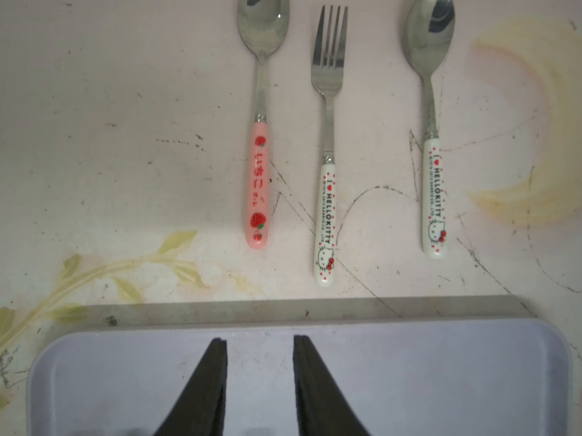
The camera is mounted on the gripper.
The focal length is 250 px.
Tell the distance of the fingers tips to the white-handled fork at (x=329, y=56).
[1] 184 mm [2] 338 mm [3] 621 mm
[1]
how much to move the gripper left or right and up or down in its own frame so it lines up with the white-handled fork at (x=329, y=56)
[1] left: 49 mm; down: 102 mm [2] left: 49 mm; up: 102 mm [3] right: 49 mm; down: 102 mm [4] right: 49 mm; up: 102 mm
[4]
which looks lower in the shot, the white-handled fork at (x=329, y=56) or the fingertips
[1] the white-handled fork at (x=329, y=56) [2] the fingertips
[2]
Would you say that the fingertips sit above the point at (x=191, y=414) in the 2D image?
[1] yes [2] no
[1]
